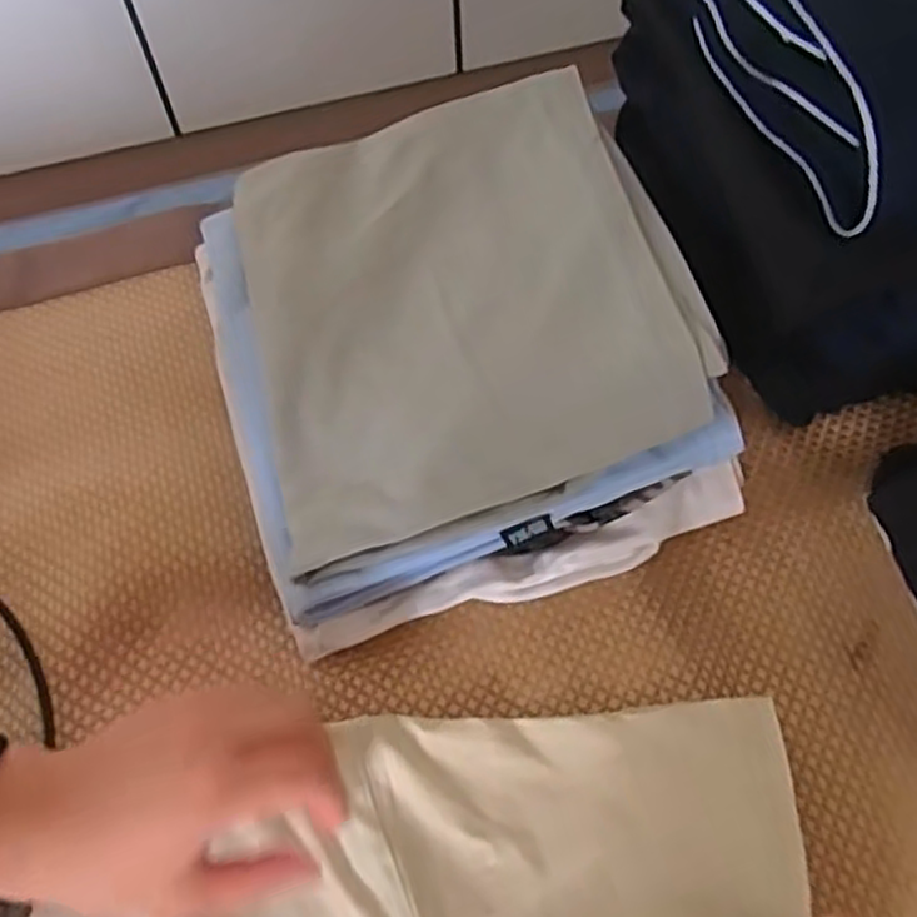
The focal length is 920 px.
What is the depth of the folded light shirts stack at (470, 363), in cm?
49.4
